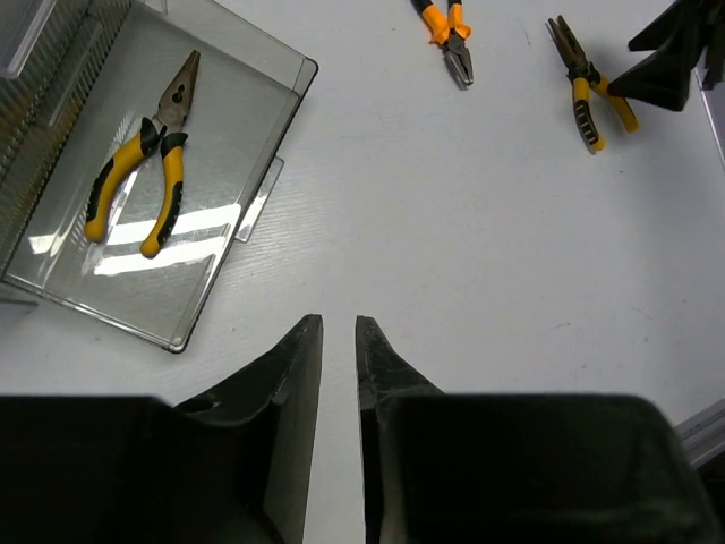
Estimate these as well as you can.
Relative to the camera, pixel [273, 18] sits at a depth of 38.8 cm.
Relative to the camera, the pulled-out drawer at [239, 126] sits at a depth of 36.7 cm.
From the viewpoint of this photo, pixel [424, 256] is 41.4 cm away.
The z-distance from the camera to pixel [668, 128] is 55.8 cm.
Pixel [505, 88] and pixel [513, 37] are 6.4 cm apart.
